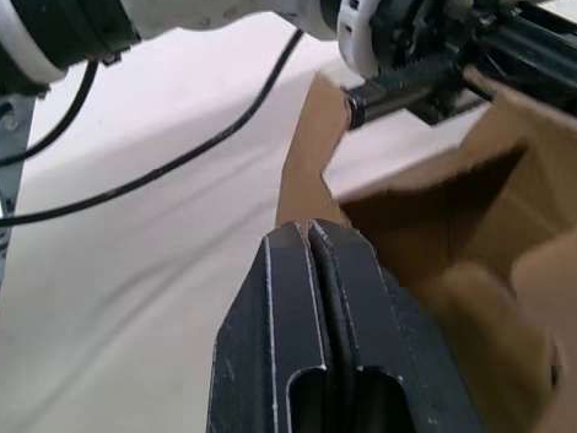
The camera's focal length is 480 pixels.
the spot at (247, 225) camera range	10.3 inches.
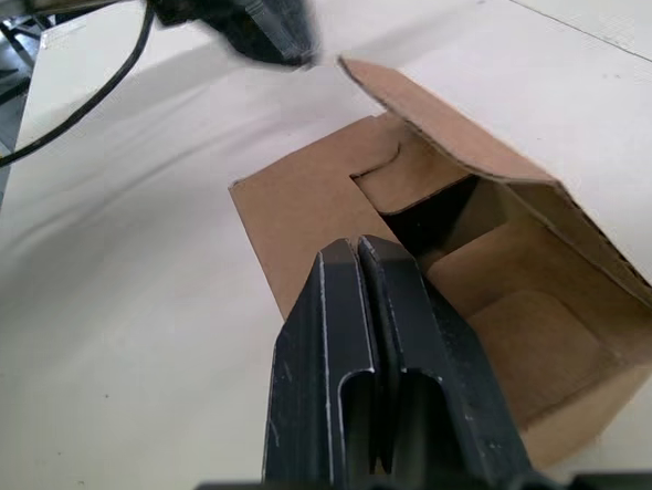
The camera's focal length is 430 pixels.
the spot at (42, 246) camera range	10.0 inches.
